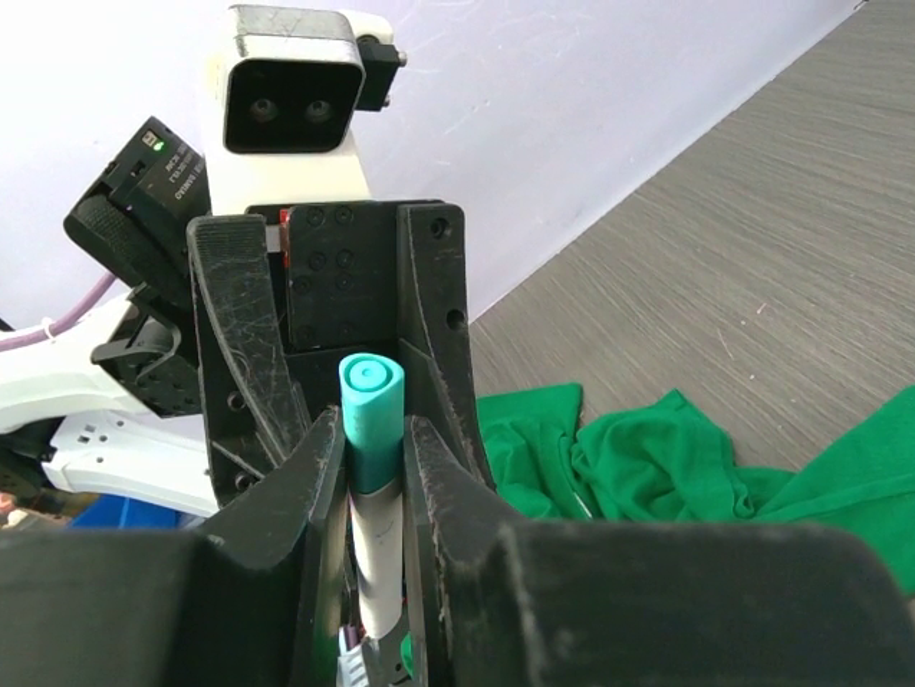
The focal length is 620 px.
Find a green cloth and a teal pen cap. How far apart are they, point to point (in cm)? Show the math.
Green cloth: pixel (902, 485), depth ≈ 34.5 cm
Teal pen cap: pixel (369, 372), depth ≈ 11.5 cm
Offset across the image ≈ 30.1 cm
Depth offset = 34.5 - 11.5 = 23.0 cm
Distance = sqrt(offset across the image^2 + depth offset^2) = sqrt(30.1^2 + 23.0^2) = 37.9 cm
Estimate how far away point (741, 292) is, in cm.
51.7
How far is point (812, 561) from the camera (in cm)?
3.3
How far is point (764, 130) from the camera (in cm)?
61.6
